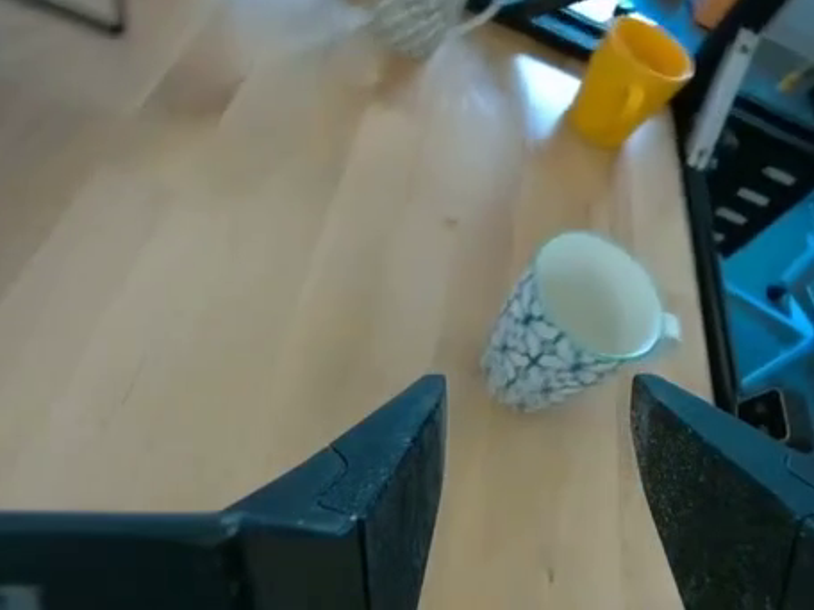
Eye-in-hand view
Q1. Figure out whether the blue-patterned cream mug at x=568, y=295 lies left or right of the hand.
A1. Right!

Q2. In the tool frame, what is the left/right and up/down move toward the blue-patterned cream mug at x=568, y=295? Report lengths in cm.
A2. Shift 3.9cm right and 6.1cm down.

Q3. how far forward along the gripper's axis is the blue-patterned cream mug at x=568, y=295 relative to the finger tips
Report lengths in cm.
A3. 22.4cm in the pointing direction.

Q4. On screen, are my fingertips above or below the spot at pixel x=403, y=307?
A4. In the frame, the fingertips are below the spot at pixel x=403, y=307.

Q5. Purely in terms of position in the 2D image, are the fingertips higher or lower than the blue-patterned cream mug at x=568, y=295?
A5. The fingertips are lower in the 2D image.

